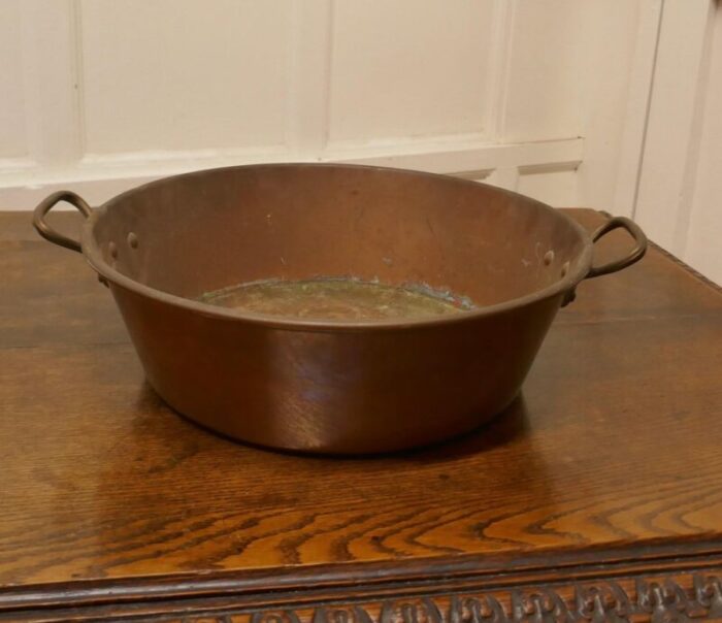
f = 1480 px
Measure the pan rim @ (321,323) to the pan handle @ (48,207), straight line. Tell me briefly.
The distance of the pan rim @ (321,323) from the pan handle @ (48,207) is about 12.9 in.

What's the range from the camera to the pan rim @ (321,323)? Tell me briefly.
The pan rim @ (321,323) lies at roughly 40.6 in from the camera.

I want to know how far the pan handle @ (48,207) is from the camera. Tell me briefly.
The pan handle @ (48,207) lies at roughly 48.8 in from the camera.

